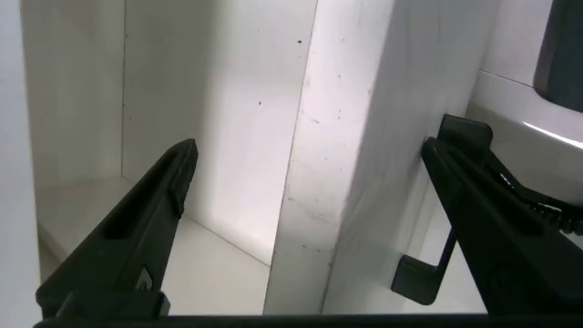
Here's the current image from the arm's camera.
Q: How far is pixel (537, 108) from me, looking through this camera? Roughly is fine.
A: 30 centimetres
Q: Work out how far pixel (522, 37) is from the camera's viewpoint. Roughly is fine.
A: 29 centimetres
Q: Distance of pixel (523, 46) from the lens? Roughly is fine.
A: 29 centimetres
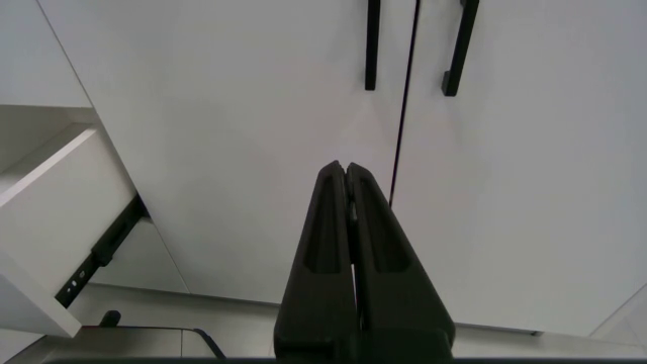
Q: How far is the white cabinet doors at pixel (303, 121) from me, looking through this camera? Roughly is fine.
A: 40 centimetres
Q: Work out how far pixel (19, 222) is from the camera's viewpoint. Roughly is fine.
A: 36 centimetres
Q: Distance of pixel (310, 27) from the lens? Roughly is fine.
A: 33 centimetres
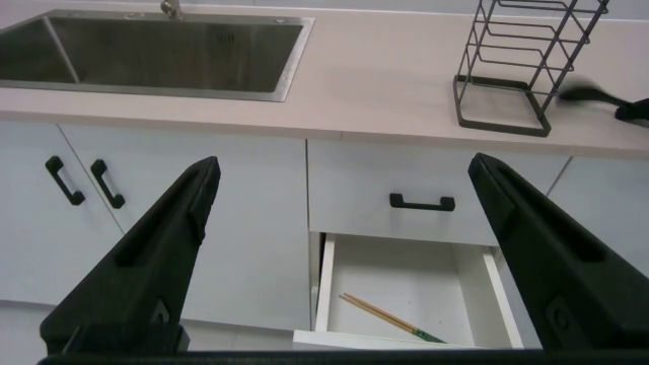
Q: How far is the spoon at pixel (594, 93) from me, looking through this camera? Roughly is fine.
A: 51 centimetres
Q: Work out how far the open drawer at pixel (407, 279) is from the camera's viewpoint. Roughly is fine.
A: 74 centimetres
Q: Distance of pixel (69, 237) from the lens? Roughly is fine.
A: 70 centimetres
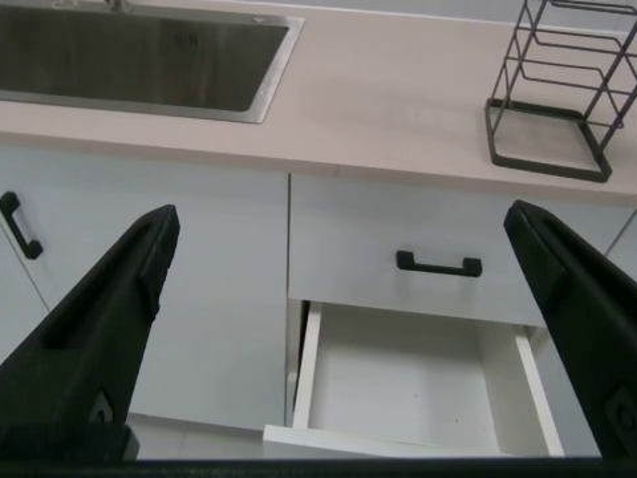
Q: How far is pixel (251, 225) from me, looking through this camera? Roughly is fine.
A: 52 centimetres
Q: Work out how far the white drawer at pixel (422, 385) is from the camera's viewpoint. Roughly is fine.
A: 71 centimetres
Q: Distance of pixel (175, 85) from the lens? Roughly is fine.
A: 87 centimetres
